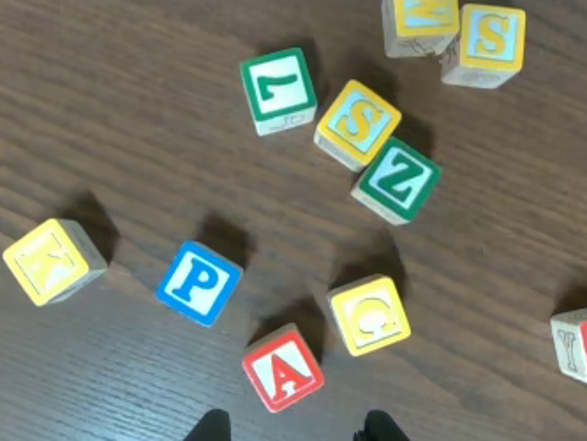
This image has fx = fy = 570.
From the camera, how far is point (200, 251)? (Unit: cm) 26.3cm.
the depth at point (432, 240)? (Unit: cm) 29.7cm.
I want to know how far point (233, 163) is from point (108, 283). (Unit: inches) 3.5in.
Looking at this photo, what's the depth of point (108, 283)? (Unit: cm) 29.1cm.
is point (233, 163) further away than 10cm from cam Yes.
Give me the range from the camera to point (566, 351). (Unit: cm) 28.4cm.
